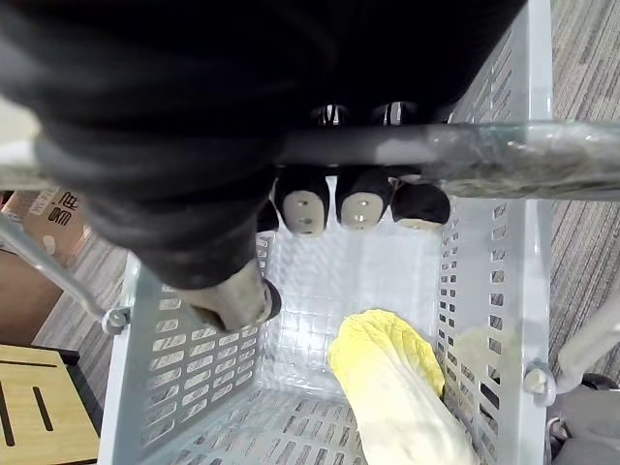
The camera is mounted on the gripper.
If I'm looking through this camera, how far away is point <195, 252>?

66 mm

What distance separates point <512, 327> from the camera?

164 mm

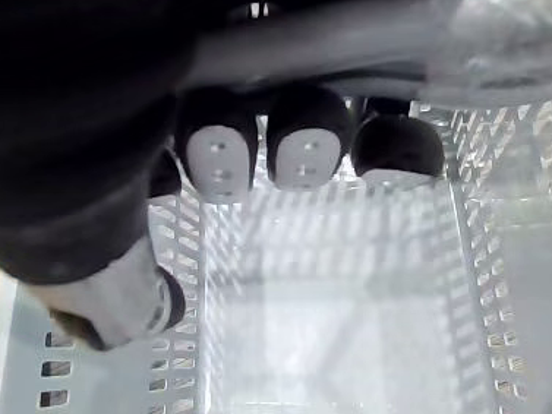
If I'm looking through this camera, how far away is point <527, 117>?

212 mm

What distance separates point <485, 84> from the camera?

78 mm

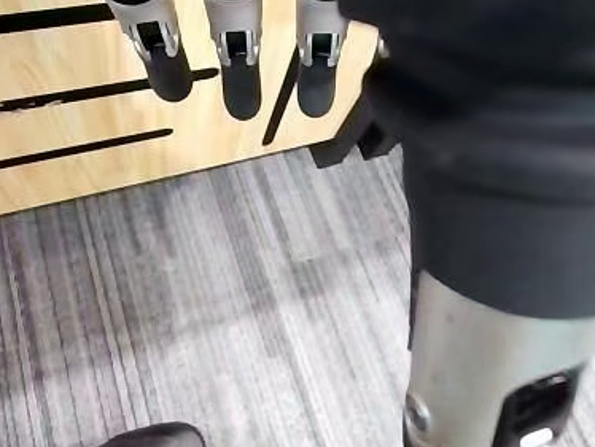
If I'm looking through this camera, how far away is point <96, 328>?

645 mm

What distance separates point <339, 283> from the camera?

728 mm

